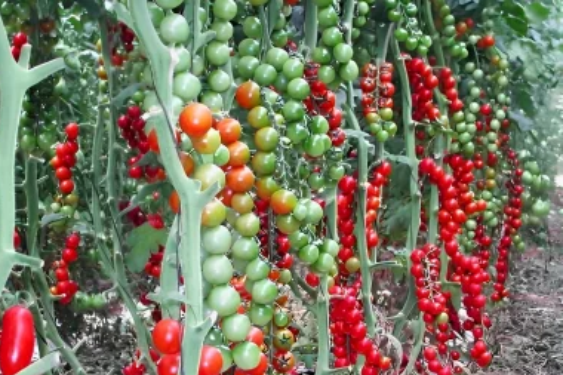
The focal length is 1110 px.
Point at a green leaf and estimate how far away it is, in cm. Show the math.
Position in the image: (144, 245)
Edge pixels: (128, 269), (156, 229)
Span in pixels = sqrt((156 - 128)^2 + (269 - 229)^2) = 49 px
True span ≈ 7.2 cm
Distance = focal length * true span / span in pixels = 1110 * 7.2 / 49 = 163.1 cm
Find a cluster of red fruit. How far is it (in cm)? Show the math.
Position in the image: (508, 227)
Edge pixels: (498, 300), (513, 150)
Span in pixels = sqrt((513 - 498)^2 + (300 - 150)^2) = 151 px
True span ≈ 30.4 cm
Distance = focal length * true span / span in pixels = 1110 * 30.4 / 151 = 223.5 cm
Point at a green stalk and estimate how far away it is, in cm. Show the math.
Position in the image: (412, 187)
Edge pixels: (394, 39), (400, 338)
Span in pixels = sqrt((400 - 394)^2 + (338 - 39)^2) = 299 px
True span ≈ 52.5 cm
Distance = focal length * true span / span in pixels = 1110 * 52.5 / 299 = 194.9 cm
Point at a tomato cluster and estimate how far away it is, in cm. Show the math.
Position in the image: (378, 100)
Edge pixels: (375, 65), (382, 141)
Span in pixels = sqrt((382 - 375)^2 + (141 - 65)^2) = 76 px
True span ≈ 12.2 cm
Distance = focal length * true span / span in pixels = 1110 * 12.2 / 76 = 178.2 cm
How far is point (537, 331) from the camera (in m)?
2.62
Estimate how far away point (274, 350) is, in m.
1.49
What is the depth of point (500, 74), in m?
2.04
